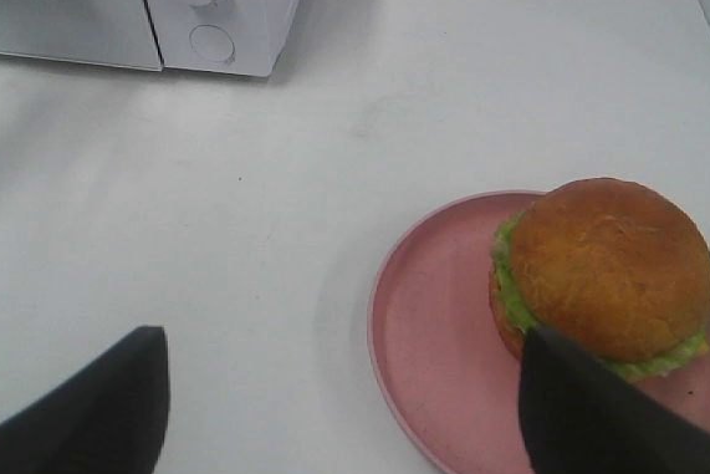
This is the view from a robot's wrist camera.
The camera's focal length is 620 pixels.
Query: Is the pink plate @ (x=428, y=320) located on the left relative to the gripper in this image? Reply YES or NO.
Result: NO
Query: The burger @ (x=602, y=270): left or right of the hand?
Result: right
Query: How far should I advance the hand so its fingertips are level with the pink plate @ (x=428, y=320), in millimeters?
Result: ~228 millimeters
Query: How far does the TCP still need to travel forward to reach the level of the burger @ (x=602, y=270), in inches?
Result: ~6.7 inches
